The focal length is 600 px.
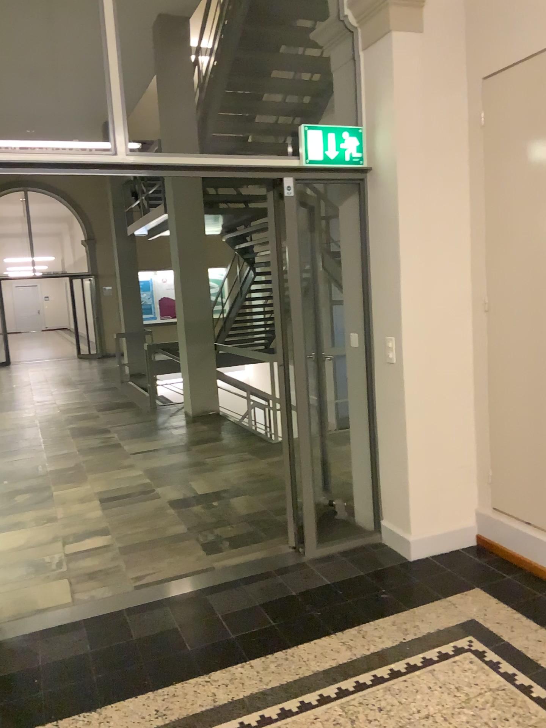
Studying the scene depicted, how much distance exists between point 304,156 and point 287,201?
0.26 m

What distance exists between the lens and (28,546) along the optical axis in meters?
3.82

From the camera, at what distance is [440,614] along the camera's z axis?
108 inches

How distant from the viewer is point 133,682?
240cm

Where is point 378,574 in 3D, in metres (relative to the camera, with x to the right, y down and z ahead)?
(0.56, 1.14, 3.15)

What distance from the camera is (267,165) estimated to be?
3150 mm

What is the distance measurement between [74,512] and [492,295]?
3177 mm

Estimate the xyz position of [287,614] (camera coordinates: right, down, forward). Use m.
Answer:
(0.07, 1.21, 2.83)

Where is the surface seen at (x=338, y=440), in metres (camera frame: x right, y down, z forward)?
(0.46, 0.59, 4.17)

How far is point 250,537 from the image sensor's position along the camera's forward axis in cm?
375

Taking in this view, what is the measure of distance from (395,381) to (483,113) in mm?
1455

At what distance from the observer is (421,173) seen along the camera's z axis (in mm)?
3162

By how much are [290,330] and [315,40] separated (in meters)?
1.70

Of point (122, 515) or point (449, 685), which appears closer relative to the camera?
point (449, 685)

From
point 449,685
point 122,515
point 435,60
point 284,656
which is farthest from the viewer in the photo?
point 122,515

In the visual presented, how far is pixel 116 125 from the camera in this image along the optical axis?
112 inches

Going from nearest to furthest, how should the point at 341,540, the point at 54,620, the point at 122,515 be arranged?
the point at 54,620 → the point at 341,540 → the point at 122,515

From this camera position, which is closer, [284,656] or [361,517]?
[284,656]

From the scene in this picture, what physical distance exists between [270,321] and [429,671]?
1903mm

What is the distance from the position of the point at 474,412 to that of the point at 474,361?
11.4 inches

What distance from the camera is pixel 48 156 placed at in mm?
2734

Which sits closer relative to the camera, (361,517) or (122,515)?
(361,517)

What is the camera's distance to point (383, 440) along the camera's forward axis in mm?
3455
